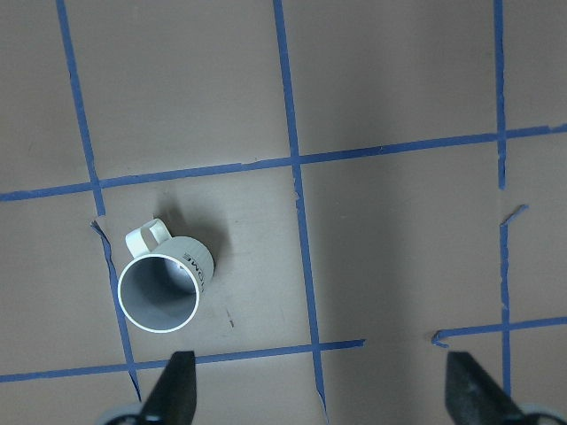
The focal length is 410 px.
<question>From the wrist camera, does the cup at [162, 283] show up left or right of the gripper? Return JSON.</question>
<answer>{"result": "left"}</answer>
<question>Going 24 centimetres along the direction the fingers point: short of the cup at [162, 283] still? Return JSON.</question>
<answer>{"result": true}</answer>
